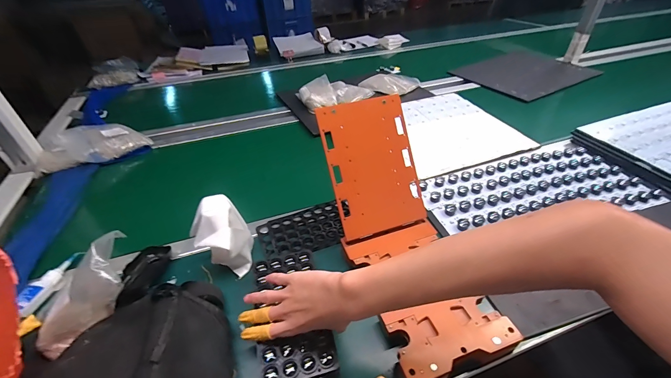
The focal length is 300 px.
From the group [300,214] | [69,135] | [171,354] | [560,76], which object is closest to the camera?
[171,354]

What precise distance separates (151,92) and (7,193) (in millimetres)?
735

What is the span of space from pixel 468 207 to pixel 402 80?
63.8 centimetres

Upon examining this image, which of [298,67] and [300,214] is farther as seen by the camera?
[298,67]

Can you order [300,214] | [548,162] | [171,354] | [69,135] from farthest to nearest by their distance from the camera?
[69,135]
[548,162]
[300,214]
[171,354]

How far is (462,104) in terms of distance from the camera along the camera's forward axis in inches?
38.34

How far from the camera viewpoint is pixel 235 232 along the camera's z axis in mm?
496

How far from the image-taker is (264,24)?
7.641 feet

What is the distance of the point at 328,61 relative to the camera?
1.510 meters

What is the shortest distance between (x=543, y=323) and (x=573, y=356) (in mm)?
532

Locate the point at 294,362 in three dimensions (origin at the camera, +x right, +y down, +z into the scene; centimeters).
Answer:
(-5.2, 21.9, 38.5)

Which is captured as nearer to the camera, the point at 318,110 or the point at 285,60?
the point at 318,110

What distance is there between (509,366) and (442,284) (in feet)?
2.312

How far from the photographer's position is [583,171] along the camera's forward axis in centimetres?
69.2

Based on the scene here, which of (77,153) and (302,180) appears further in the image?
(302,180)

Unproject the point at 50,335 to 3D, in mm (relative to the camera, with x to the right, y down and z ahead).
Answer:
(-393, 202, 421)

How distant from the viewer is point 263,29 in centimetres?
234.9

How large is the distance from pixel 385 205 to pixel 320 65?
3.874ft

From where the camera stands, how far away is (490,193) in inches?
26.09

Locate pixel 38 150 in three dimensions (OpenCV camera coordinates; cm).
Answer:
(-79.4, -10.2, 81.4)

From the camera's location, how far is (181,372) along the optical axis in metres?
0.391

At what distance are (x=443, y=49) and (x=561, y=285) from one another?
1.432 m

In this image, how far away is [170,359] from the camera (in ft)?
1.306
